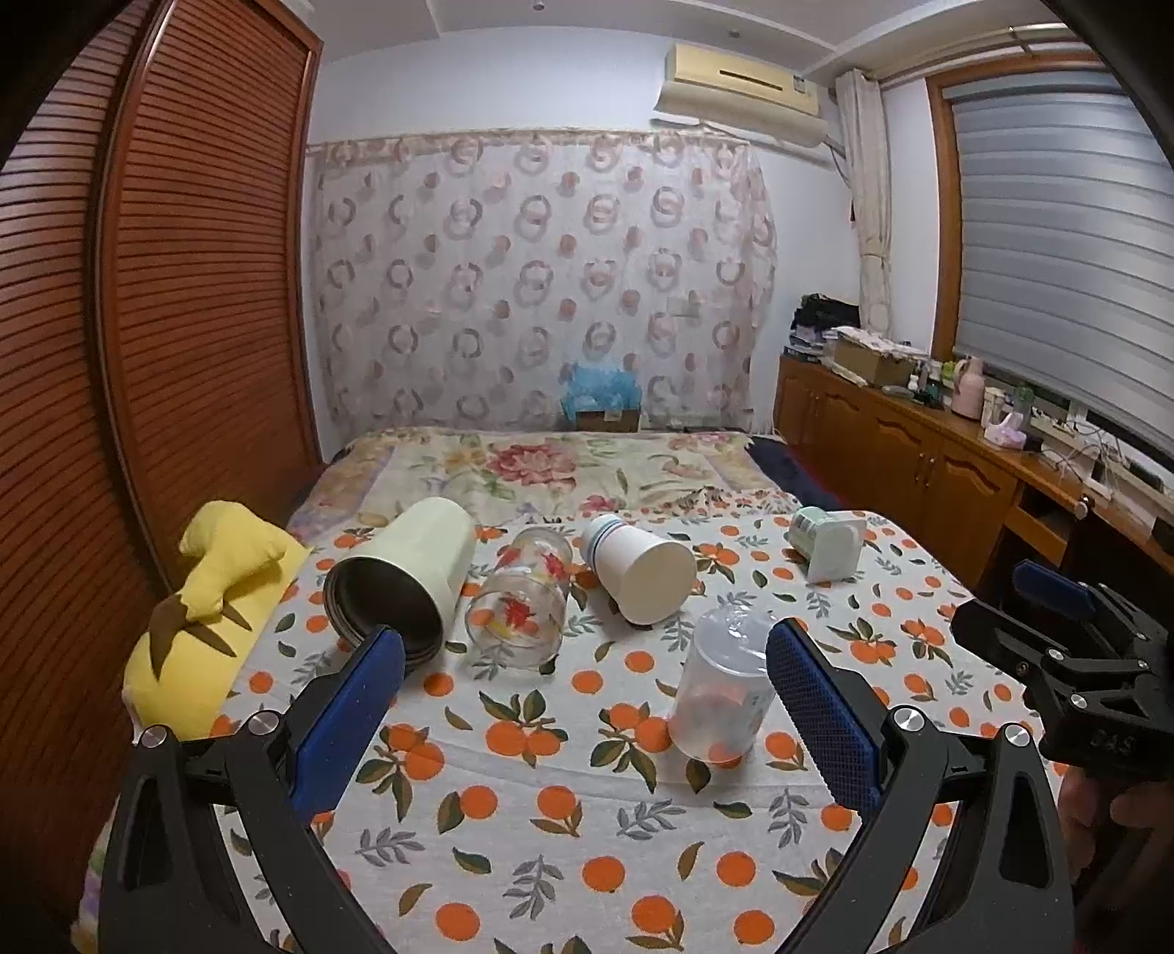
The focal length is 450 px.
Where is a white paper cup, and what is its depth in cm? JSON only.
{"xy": [641, 573], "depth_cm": 31.9}
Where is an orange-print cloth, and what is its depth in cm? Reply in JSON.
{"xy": [558, 823], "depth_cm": 19.3}
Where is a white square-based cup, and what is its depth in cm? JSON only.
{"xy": [825, 540], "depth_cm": 37.3}
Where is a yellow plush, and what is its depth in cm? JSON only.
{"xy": [209, 602], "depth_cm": 39.0}
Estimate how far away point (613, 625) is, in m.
0.340
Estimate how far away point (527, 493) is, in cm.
115.2
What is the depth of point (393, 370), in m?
2.023
